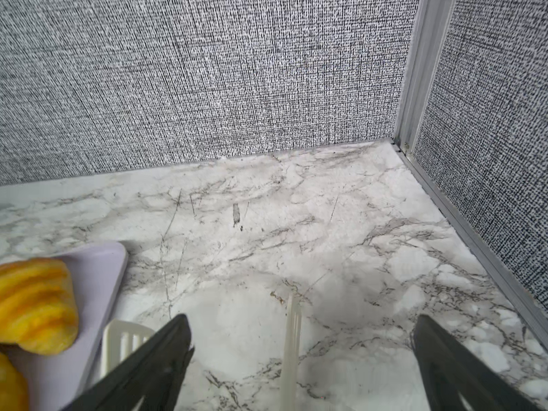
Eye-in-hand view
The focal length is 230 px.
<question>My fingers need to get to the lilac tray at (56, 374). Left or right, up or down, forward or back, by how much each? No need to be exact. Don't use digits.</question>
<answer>left: two hundred seventeen millimetres, down: one hundred thirty-six millimetres, forward: fifty-six millimetres</answer>
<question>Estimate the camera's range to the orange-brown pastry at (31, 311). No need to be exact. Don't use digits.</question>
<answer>two hundred twelve millimetres</answer>
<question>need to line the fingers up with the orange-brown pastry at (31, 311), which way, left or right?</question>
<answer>left</answer>
